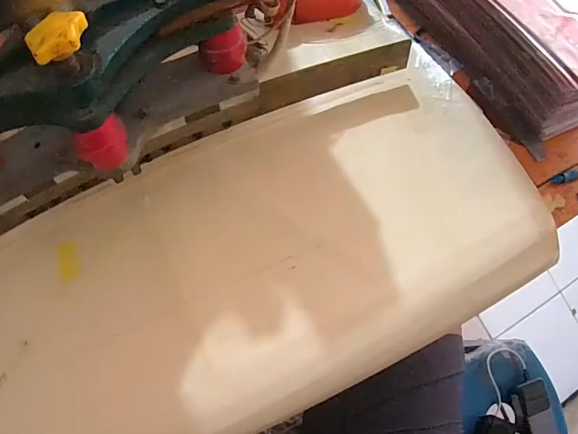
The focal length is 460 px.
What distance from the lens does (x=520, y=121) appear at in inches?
18.93

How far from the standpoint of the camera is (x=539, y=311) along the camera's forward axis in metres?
1.226

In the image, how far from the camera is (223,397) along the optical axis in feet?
1.163

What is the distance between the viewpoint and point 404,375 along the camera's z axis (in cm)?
54.0

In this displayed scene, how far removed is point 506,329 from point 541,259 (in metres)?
0.911

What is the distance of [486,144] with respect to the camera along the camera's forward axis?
46.3 centimetres

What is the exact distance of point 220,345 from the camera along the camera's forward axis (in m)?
0.370

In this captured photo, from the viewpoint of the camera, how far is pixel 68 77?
257mm

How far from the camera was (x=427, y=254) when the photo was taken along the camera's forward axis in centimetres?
40.3

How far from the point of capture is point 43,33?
212 mm

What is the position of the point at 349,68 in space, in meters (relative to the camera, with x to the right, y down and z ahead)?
(0.061, -0.155, 0.455)

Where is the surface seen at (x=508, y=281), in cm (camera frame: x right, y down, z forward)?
(21.7, 6.0, 41.2)

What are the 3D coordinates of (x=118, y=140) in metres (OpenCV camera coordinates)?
(-0.119, -0.055, 0.303)
